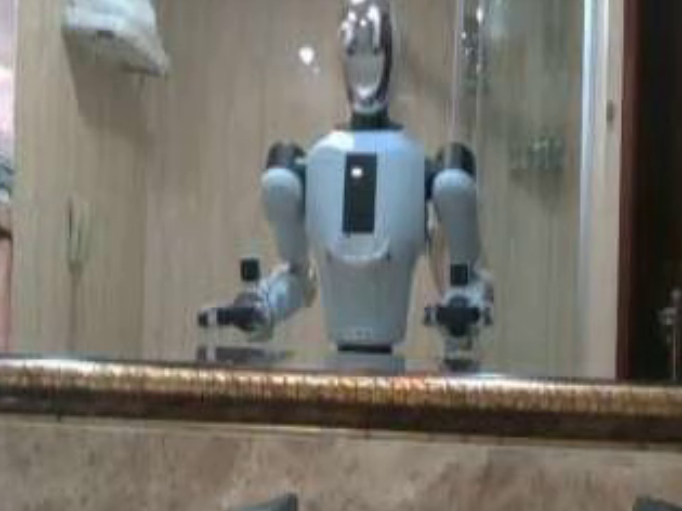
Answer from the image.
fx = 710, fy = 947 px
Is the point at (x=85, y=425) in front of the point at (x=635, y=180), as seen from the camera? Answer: Yes.
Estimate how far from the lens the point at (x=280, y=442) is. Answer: 79.3 cm.
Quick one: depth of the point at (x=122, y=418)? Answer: 82.4 cm.
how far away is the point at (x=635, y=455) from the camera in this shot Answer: 73.0 cm.
